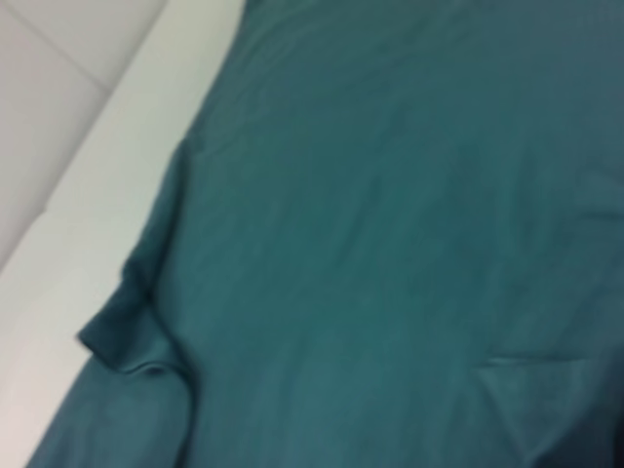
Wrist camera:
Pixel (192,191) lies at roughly 53.3 centimeters from the camera.
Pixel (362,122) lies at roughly 42.7 centimeters from the camera.
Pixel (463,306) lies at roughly 28.1 centimeters from the camera.
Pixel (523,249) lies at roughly 27.8 centimeters from the camera.
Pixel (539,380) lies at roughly 23.9 centimeters from the camera.
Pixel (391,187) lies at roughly 36.4 centimeters from the camera.
